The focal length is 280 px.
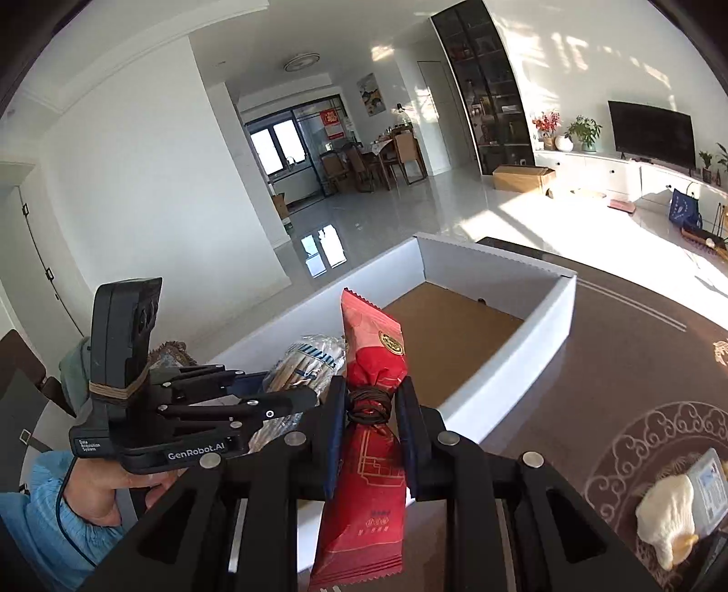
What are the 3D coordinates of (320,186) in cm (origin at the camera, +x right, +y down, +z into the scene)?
(-95.6, -242.3, 491.6)

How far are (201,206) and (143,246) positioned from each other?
516 mm

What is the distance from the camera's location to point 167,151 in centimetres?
129.4

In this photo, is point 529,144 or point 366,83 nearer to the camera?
point 529,144

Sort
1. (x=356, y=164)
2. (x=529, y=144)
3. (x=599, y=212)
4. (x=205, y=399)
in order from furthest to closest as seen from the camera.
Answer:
(x=356, y=164) > (x=529, y=144) > (x=599, y=212) > (x=205, y=399)

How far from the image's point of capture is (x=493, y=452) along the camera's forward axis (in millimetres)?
242

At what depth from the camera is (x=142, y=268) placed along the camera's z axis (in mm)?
1482

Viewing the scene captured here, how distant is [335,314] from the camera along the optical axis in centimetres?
44.9

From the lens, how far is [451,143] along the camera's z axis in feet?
12.04

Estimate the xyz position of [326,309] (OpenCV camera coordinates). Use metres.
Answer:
(-0.069, -0.006, 0.438)

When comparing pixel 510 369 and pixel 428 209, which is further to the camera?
pixel 428 209

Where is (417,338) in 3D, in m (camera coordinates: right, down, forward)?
(0.069, 0.037, 0.403)

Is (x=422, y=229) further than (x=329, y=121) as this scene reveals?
No

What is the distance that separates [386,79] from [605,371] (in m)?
4.76

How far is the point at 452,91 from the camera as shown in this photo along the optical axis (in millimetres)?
3182

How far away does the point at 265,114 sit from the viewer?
151.95 inches

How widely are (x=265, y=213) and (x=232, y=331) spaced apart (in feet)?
5.83

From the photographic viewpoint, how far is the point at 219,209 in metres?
1.66

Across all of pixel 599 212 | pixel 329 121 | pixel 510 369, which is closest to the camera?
pixel 510 369

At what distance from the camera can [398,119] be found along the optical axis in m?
3.61

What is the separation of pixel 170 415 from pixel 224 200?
1973 millimetres

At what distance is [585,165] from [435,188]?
190.9cm

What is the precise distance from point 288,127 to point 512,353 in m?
5.66
